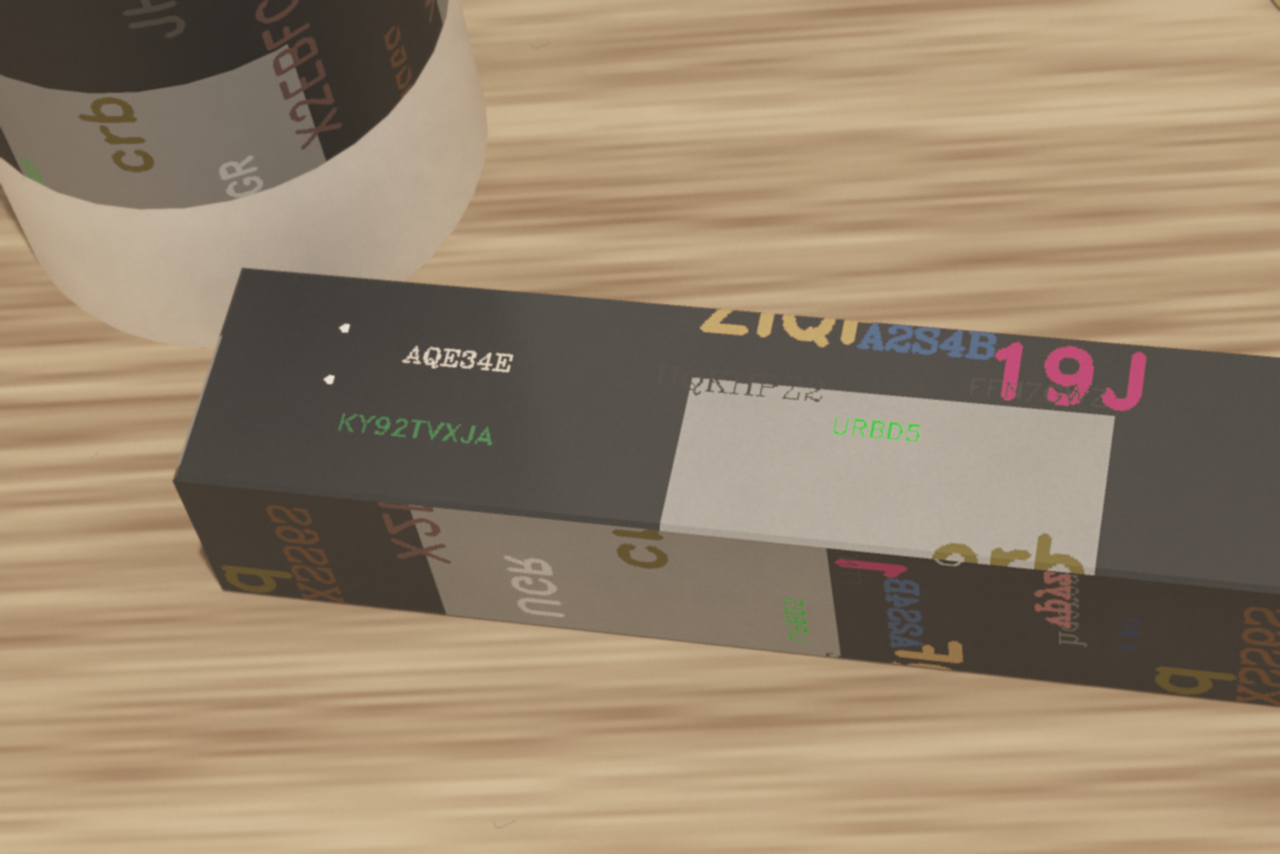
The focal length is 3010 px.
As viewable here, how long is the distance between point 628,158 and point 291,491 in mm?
108

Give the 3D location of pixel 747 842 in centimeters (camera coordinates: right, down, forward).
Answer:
(1.7, 6.4, 46.6)

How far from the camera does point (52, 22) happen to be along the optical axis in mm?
462

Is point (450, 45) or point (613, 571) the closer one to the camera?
point (613, 571)

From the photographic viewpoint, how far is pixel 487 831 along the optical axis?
47.3 cm

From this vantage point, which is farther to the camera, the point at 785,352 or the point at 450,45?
the point at 450,45

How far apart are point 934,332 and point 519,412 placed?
0.218 ft

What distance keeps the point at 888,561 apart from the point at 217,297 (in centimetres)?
13.6

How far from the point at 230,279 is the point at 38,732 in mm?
84

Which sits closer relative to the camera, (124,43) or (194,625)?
(124,43)

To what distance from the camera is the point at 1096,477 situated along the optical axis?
45.4 centimetres

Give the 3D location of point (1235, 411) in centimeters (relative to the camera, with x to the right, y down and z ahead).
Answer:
(9.0, -0.2, 45.7)

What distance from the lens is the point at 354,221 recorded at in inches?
20.30

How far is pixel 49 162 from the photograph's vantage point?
1.630ft

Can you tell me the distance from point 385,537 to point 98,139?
8.0 cm

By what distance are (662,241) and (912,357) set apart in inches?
3.05

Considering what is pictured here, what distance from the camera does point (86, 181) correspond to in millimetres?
497

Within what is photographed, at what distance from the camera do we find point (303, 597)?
500mm

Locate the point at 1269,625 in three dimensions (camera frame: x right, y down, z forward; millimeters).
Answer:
(94, 30, 448)

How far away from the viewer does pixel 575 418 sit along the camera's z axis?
471mm

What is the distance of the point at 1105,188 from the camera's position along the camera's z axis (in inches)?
20.80
